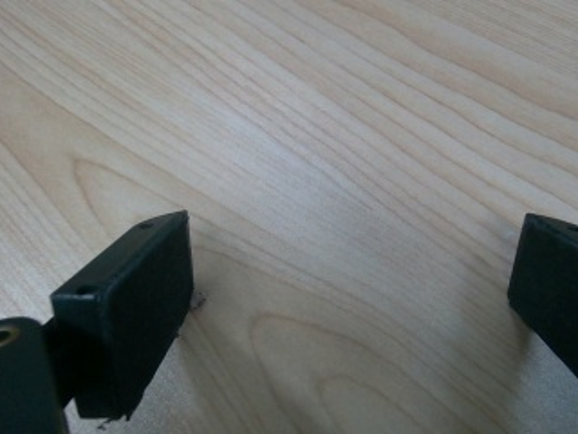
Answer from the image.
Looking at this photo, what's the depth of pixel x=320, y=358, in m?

Depth: 0.093 meters.

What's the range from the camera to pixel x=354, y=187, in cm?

Depth: 11.4 centimeters.

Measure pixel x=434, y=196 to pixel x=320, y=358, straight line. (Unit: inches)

Around 2.2 inches.

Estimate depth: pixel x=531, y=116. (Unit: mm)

Depth: 122 millimeters.

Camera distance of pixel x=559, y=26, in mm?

Roughly 141 millimeters.

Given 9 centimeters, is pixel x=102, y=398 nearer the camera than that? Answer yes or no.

yes

